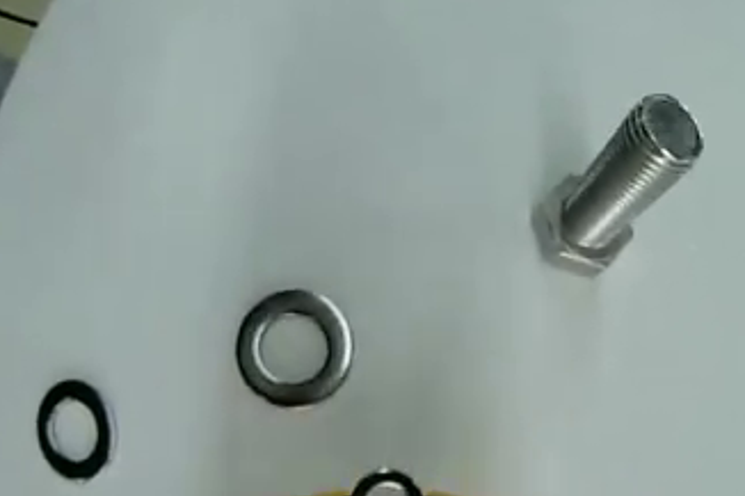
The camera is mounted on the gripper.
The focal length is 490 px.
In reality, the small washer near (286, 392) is 3.5 cm wide.
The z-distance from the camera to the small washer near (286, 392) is 14.1 cm.
